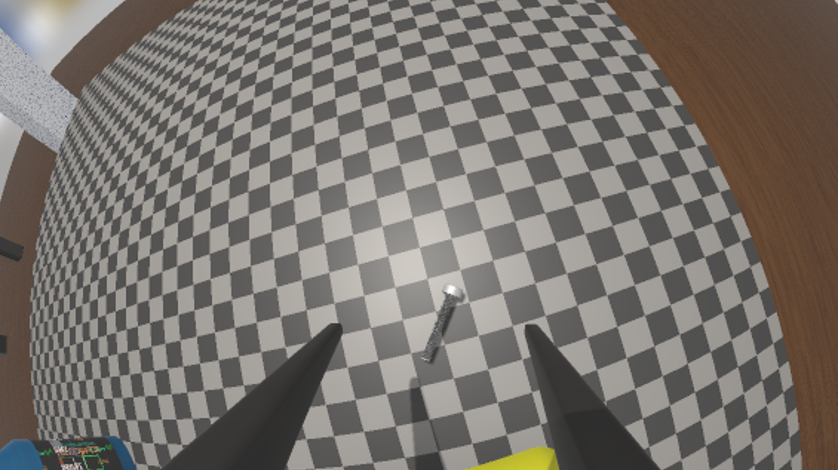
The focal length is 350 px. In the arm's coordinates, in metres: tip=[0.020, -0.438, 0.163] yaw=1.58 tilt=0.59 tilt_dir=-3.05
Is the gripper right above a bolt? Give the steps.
Bolt: at (441, 318)
Where the gripper would land: (450, 338)
Gap right in the picture ≈ -0.005 m
Gap up in the picture ≈ 0.011 m
Picture right, in the arm's axes = (cos(yaw), sin(yaw)) = (cos(1.58), sin(1.58)) = (-0.009, 1.000)
Picture up, in the arm's axes = (-sin(yaw), cos(yaw)) = (-1.000, -0.009)
Move = gap right · picture right + gap up · picture up = -0.005 · (-0.009, 1.000) + 0.011 · (-1.000, -0.009) = (-0.011, -0.005) m
Target = tip + move = (0.020, -0.438) + (-0.011, -0.005) = (0.009, -0.443) m
Distance to move = √((-0.011)² + (-0.005)²) = 0.012 m
Lined up (within 0.02 m)? 0.012 < 0.02, so yes
